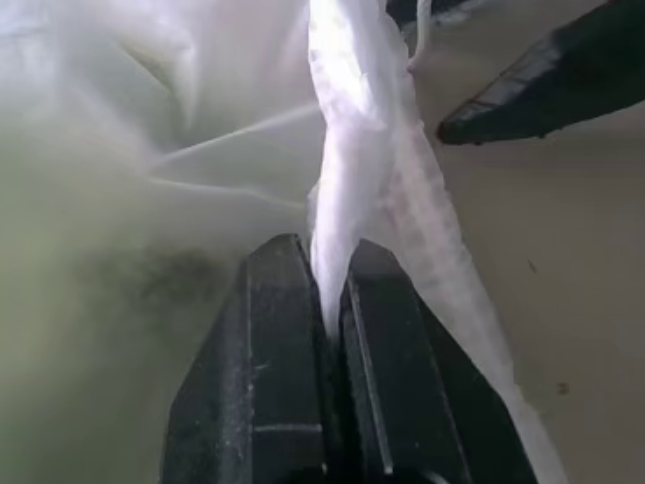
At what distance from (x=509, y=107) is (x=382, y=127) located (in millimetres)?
77

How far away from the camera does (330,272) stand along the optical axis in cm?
7.6

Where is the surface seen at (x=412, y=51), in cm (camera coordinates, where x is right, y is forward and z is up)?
(2.4, 18.8, 5.2)

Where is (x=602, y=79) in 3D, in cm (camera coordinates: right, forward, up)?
(5.8, 14.9, 3.4)

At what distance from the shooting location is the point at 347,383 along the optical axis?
6.7 centimetres

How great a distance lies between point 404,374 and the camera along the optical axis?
6.6 cm

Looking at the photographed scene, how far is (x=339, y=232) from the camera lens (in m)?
0.078

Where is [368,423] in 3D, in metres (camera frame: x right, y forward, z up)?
(0.004, 0.062, -0.016)

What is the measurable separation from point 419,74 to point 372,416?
0.449ft

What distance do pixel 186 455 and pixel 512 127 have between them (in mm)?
120

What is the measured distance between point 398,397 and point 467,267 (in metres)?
0.089

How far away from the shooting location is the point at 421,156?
14.2cm

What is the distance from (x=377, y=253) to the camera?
0.079 m

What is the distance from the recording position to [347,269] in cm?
7.6

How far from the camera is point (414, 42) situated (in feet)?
0.616

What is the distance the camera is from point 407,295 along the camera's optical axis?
74 millimetres

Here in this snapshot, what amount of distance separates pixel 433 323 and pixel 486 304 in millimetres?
82

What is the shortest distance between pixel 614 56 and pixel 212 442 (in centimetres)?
12.3
